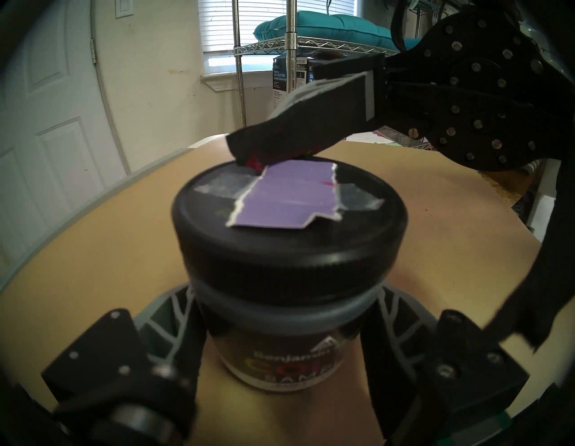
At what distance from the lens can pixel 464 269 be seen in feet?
0.476

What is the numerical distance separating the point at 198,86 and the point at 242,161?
1.002 meters

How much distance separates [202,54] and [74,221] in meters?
0.921

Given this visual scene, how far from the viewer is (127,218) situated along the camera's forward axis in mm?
190

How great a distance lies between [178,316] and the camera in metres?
0.077

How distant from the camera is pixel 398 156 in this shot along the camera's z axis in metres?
0.332

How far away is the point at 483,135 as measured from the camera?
8.9 centimetres

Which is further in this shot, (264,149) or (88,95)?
(88,95)

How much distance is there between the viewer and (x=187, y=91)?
2.734 feet

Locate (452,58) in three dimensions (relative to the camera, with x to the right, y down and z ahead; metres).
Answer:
(0.079, -0.077, 0.082)

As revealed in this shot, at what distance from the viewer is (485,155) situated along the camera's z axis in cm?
9.3

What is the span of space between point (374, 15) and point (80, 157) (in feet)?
5.463

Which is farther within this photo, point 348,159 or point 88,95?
point 88,95

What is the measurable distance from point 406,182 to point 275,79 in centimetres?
69.3

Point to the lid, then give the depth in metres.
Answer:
(289, 236), 0.052 metres

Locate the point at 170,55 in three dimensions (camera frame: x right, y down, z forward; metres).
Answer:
(-0.449, -0.645, 0.729)

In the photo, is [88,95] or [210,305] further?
[88,95]

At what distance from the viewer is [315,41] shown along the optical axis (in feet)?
1.708
